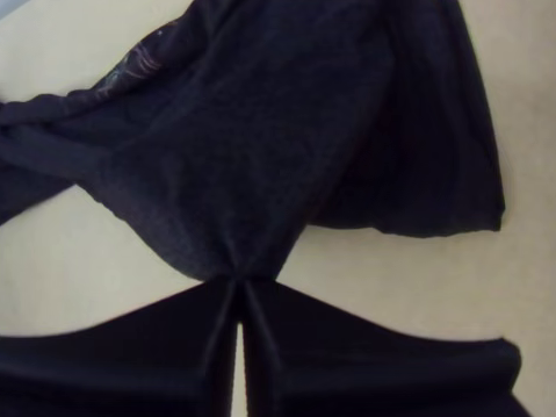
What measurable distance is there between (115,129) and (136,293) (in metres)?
0.14

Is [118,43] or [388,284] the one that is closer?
[388,284]

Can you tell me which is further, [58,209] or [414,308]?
[58,209]

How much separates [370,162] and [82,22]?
14.70 inches

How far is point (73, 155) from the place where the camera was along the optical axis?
0.34 m

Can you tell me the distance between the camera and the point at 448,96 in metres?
0.22

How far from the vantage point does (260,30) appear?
267 millimetres

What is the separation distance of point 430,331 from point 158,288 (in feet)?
0.68

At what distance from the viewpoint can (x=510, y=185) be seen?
212mm

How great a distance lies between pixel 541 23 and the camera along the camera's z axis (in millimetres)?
204

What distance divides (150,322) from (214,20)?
0.26 meters

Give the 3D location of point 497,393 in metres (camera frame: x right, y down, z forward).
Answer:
(0.029, 0.024, 0.042)

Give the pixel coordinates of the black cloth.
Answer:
(244, 143)

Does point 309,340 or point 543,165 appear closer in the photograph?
point 309,340

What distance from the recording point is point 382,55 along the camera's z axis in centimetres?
23.5

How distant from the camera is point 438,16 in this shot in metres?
0.23

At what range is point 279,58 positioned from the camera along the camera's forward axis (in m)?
0.26

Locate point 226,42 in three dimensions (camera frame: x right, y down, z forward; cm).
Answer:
(-3.6, -11.9, 26.8)
